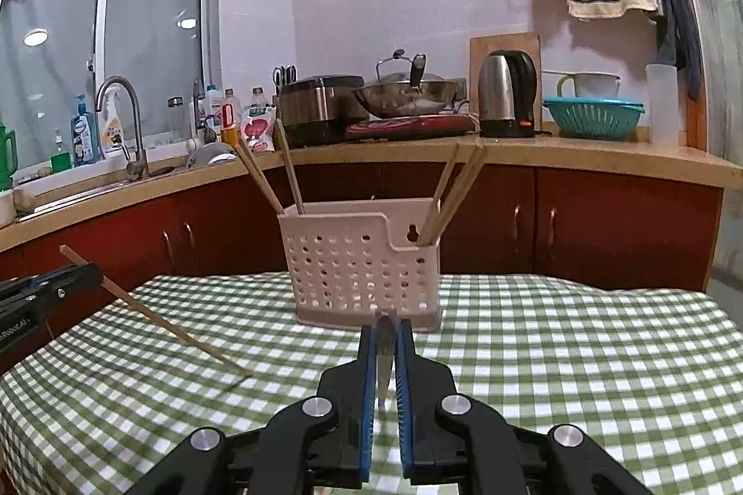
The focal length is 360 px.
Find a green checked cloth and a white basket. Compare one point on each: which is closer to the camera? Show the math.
Green checked cloth: pixel (654, 373), depth ≈ 27.4 cm
White basket: pixel (352, 259), depth ≈ 40.1 cm
Comparison: 27.4 < 40.1
Closer: green checked cloth
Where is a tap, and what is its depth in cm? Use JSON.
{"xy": [137, 168], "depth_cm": 101.8}
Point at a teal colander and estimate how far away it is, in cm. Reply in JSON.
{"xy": [582, 118], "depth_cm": 77.9}
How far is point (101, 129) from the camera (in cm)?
101.2
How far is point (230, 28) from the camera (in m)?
1.329
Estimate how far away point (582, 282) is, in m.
0.632
